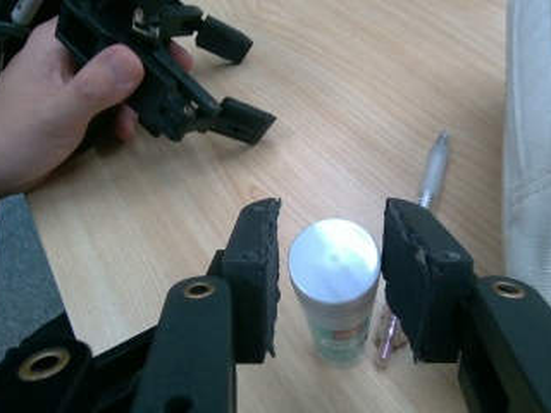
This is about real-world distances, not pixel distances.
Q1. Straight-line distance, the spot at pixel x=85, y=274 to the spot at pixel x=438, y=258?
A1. About 0.213 metres.

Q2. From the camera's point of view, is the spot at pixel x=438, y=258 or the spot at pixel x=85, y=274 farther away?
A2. The spot at pixel x=85, y=274.

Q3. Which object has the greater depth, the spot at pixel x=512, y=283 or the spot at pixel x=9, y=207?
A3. The spot at pixel x=9, y=207.

